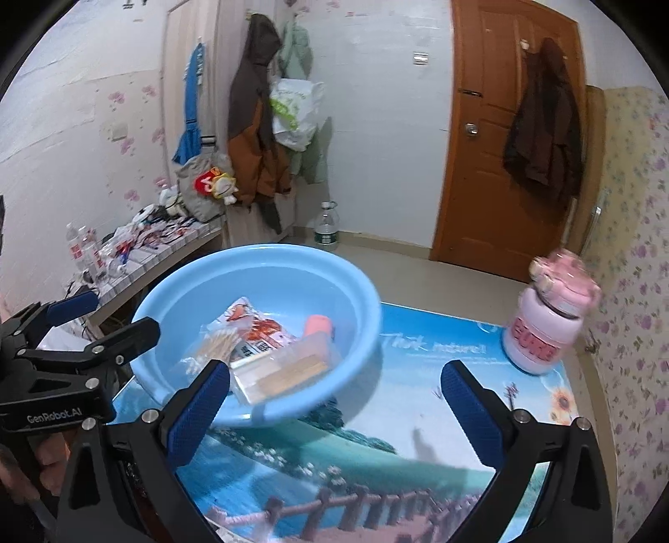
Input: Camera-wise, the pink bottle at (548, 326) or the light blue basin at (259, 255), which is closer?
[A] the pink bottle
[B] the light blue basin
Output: A
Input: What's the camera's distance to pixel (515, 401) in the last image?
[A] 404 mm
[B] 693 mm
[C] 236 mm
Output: C
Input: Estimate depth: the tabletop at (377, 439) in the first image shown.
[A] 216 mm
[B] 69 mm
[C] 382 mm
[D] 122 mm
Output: A
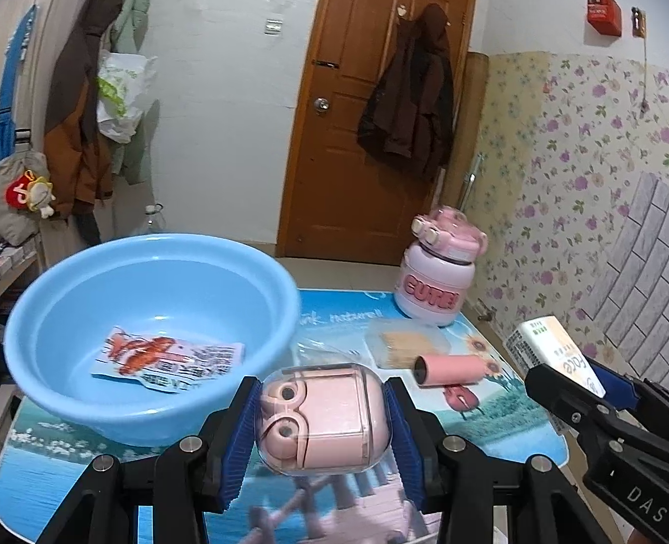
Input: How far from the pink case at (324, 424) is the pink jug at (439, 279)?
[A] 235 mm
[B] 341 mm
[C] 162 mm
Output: B
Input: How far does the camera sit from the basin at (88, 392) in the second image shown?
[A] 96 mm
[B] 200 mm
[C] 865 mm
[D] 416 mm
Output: B
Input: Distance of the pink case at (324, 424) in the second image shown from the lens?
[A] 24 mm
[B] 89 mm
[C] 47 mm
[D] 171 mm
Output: B
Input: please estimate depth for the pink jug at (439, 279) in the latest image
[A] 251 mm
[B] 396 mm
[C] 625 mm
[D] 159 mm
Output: B
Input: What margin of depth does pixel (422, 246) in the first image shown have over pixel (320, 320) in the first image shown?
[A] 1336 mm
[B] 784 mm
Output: A
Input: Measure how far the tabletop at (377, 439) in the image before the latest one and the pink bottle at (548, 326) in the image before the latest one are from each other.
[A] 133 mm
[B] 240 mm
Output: B
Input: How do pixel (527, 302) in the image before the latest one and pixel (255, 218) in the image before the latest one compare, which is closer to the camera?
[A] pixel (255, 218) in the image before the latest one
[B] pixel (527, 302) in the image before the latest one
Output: B
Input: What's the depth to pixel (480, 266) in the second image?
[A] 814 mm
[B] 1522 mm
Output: B
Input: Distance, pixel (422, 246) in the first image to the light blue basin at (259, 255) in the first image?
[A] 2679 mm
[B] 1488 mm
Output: B
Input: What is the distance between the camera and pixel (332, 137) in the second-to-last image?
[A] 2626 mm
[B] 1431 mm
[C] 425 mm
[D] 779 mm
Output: B
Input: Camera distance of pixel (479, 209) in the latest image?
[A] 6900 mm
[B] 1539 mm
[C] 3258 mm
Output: B
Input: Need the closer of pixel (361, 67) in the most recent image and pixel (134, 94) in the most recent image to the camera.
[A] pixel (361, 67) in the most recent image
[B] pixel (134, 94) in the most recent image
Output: B
